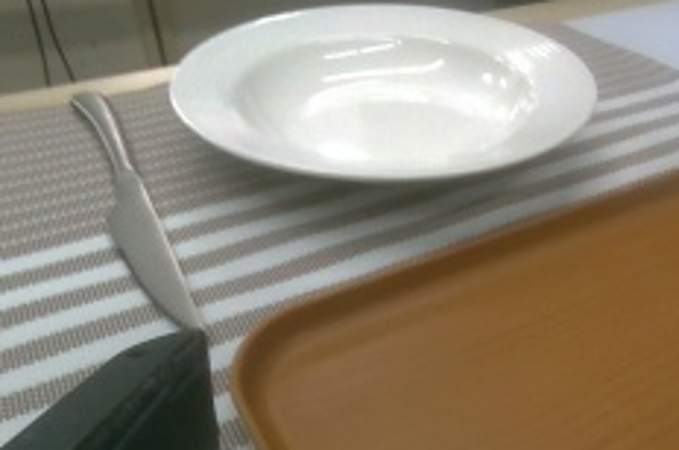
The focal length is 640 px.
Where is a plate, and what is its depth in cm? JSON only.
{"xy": [381, 92], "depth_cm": 37.0}
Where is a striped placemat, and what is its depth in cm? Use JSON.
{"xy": [13, 305], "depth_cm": 23.3}
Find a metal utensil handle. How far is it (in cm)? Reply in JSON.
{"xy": [92, 106], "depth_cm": 34.8}
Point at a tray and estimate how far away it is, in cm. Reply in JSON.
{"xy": [496, 398], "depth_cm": 20.6}
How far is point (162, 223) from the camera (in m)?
0.279
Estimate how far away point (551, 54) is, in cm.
35.2
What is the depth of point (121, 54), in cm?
125.9
